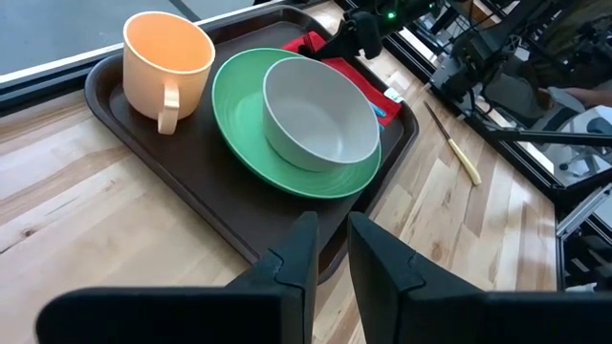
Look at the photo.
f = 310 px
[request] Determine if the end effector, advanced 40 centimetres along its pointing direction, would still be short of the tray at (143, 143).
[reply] No.
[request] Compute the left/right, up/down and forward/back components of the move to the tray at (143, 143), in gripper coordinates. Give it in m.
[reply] 0.191 metres to the left, 0.028 metres down, 0.233 metres forward.
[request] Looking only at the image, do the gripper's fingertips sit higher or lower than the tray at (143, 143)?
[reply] Lower.
